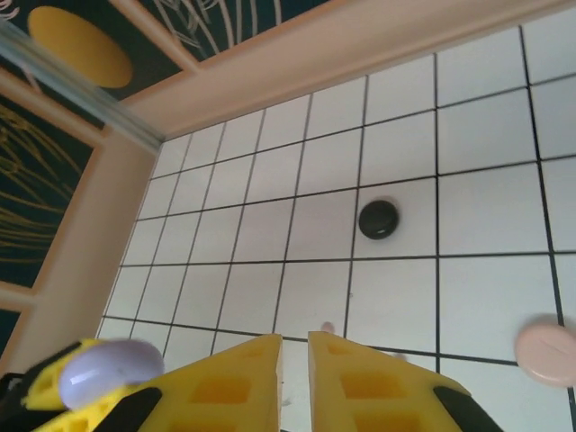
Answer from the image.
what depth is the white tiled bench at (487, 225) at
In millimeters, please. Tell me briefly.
Looks like 365 millimetres.
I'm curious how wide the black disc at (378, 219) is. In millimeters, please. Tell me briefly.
roughly 48 millimetres
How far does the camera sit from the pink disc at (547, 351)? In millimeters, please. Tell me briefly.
Close to 283 millimetres.
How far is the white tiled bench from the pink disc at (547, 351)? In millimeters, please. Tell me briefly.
Close to 129 millimetres.
